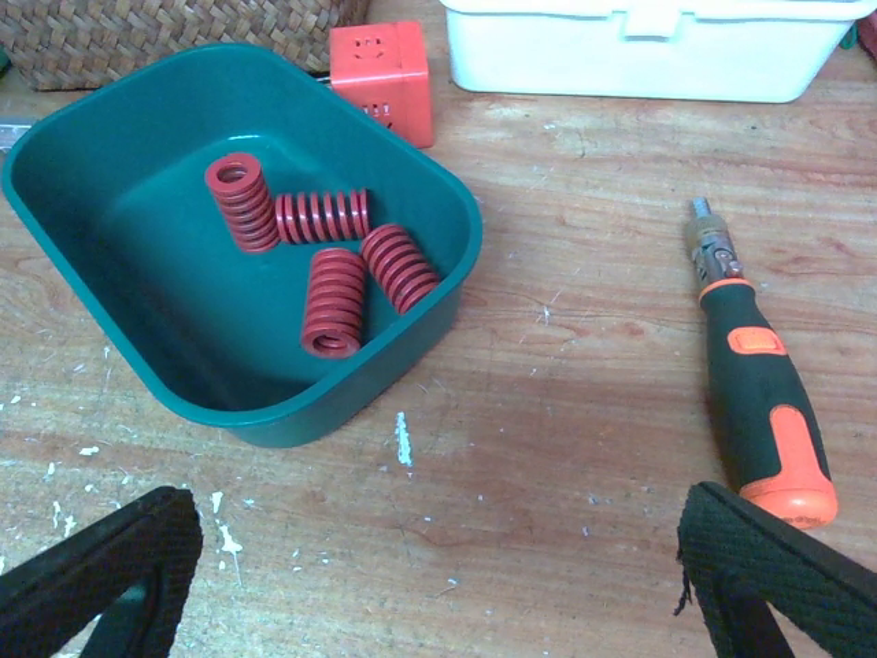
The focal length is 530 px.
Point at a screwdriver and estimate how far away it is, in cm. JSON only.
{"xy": [754, 398], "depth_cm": 22.7}
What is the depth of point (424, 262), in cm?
27.8
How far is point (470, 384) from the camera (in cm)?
27.2
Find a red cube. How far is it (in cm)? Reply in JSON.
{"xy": [381, 62], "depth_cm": 31.9}
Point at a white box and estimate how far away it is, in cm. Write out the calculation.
Pixel: (644, 41)
Edge pixels: (450, 51), (832, 51)
Size in the image = 832 − 450 = 382 px
Physical size ≈ 24.7 cm
Distance = focal length × physical size / size in the image = 530 × 24.7 / 382 = 34.3 cm
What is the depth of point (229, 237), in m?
0.325
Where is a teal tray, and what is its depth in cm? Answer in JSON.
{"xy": [124, 151], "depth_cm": 32.3}
